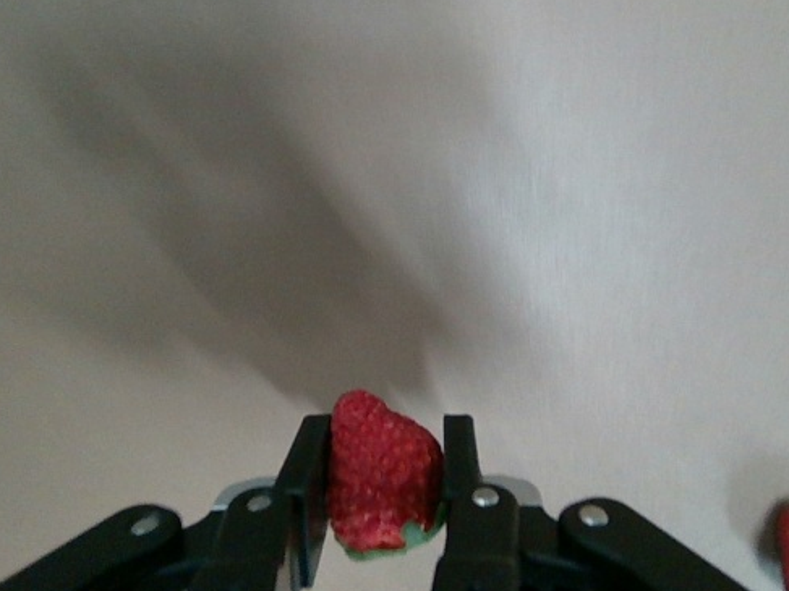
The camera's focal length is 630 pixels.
Prompt: camera to the strawberry distance pls
Response: 0.132 m

Prompt: Can I get the width of the strawberry?
Response: 0.025 m

